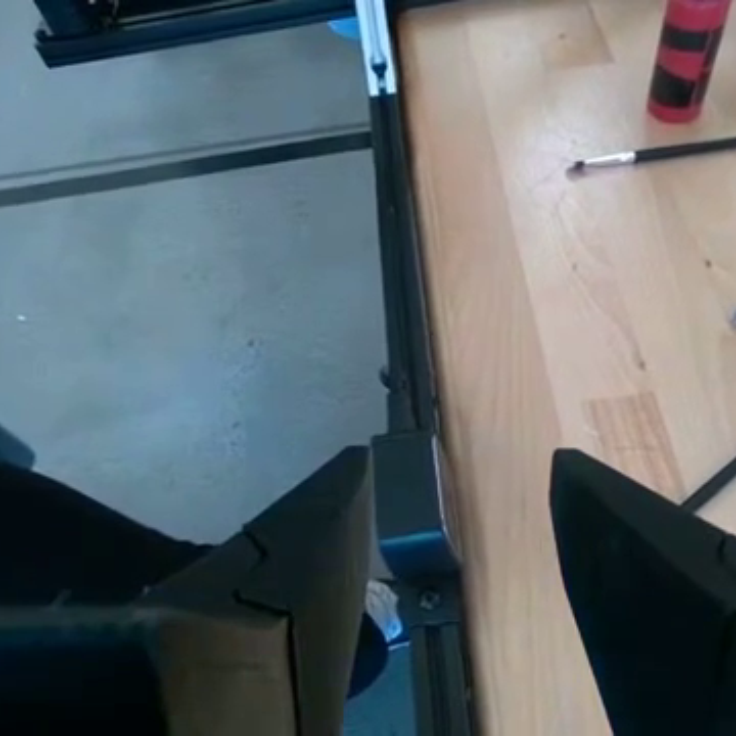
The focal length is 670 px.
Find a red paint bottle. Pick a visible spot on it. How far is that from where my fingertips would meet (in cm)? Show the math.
Where the fingertips would meet: pixel (470, 476), depth ≈ 10.9 cm
Red paint bottle: pixel (683, 48), depth ≈ 37.3 cm
Ahead = object depth - fingertip depth = 37.3 - 10.9 = 26.4 cm
Right of the fingertips ≈ 14.6 cm
Down from the fingertips ≈ -19.7 cm
Straight-line distance = √(ahead² + right² + down²) = √(26.4² + 14.6² + (-19.7)²) = 36.0 cm
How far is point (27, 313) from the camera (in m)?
1.56
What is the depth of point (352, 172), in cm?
168.7
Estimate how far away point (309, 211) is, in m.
1.63
